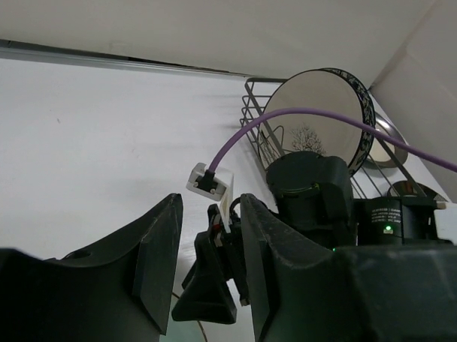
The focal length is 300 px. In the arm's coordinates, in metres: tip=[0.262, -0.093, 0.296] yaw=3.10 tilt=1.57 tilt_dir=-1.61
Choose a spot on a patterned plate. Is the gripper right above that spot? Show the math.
Patterned plate: pixel (332, 90)
Going straight down, the gripper lands at: (147, 317)
Gap right in the image ≈ 0.221 m
Gap up in the image ≈ 0.300 m
Image right, in the arm's axes = (cos(yaw), sin(yaw)) = (cos(3.10), sin(3.10)) = (-0.999, 0.042)
Image up, in the arm's axes = (-sin(yaw), cos(yaw)) = (-0.042, -0.999)
Move = gap right · image right + gap up · image up = 0.221 · (-0.999, 0.042) + 0.300 · (-0.042, -0.999) = (-0.233, -0.290) m
Goal = tip + move = (0.262, -0.093) + (-0.233, -0.290) = (0.029, -0.383) m
Length of the move = √((-0.233)² + (-0.290)²) = 0.372 m
Lined up (within 0.02 m)? 0.372 ≥ 0.02, so no
